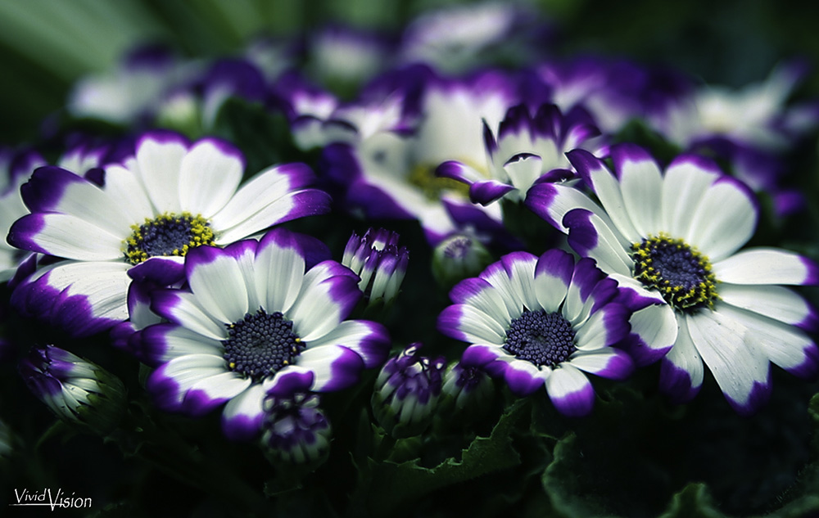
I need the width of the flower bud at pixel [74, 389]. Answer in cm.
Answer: 0.8 centimeters
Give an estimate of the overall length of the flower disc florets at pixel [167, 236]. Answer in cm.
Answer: 1.3 centimeters
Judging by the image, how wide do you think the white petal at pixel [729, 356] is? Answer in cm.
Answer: 0.7 centimeters
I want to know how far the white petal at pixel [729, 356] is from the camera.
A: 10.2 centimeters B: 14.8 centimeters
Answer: B
